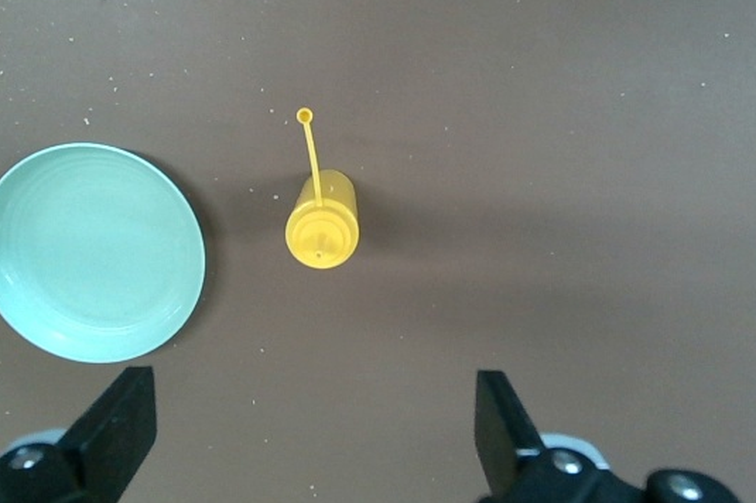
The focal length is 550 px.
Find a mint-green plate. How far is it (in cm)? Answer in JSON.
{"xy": [91, 252], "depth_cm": 49.4}
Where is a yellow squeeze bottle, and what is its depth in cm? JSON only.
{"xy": [322, 229], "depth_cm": 34.8}
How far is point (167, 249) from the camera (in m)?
0.493
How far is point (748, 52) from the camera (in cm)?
48.2
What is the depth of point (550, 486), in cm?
9.8
